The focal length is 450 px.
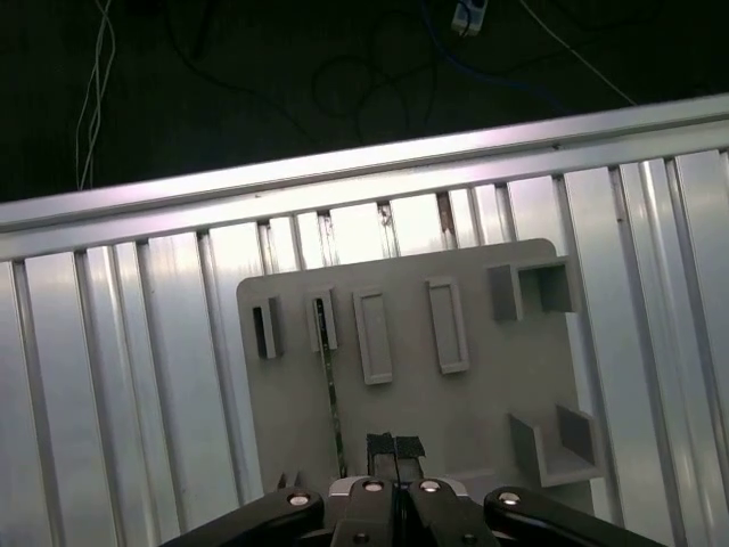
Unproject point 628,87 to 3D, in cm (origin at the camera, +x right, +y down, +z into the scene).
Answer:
(69.4, -50.4, 116.6)

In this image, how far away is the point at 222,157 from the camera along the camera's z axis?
3.672ft

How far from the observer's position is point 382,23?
1146 mm

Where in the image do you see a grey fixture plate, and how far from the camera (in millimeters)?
(478,411), 287 millimeters

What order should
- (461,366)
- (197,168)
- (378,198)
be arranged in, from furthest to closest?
1. (197,168)
2. (378,198)
3. (461,366)

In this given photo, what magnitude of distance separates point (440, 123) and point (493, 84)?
17.4cm

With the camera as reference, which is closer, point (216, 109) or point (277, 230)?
point (277, 230)

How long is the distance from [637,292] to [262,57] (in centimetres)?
109.9

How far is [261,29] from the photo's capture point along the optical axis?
1.137 meters

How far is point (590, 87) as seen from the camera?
116.2 cm

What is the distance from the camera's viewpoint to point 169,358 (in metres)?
0.290

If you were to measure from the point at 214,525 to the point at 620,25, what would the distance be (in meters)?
1.477

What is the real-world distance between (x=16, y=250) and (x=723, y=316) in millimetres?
471

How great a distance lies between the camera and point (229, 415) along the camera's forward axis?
11.42 inches

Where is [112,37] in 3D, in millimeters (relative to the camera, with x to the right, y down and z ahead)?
(-635, -617, 1132)

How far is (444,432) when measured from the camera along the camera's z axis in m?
0.286

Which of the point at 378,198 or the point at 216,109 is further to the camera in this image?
the point at 216,109

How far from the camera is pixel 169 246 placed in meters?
0.293
